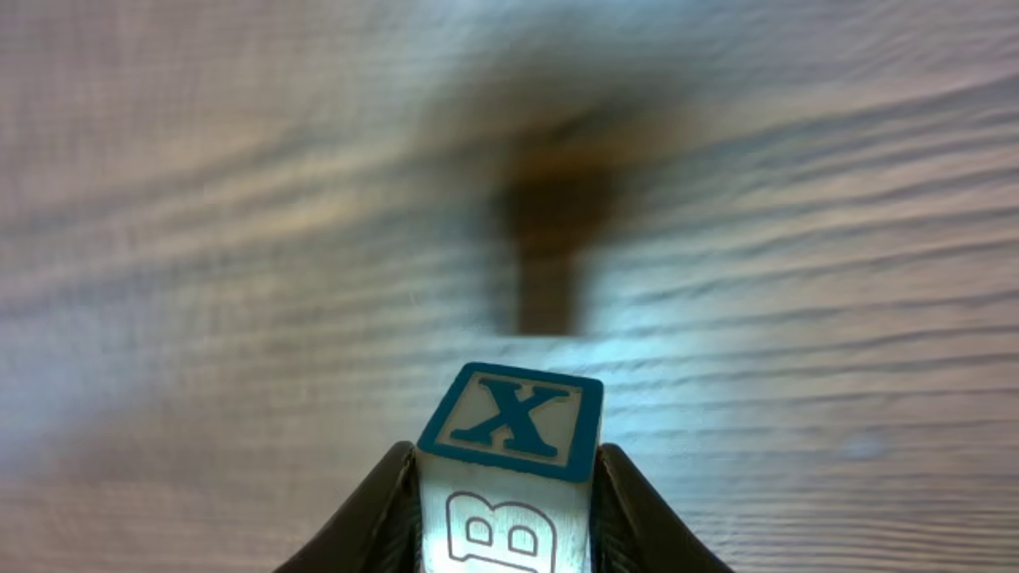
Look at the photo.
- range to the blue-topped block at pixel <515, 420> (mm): 87
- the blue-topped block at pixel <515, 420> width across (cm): 2.8
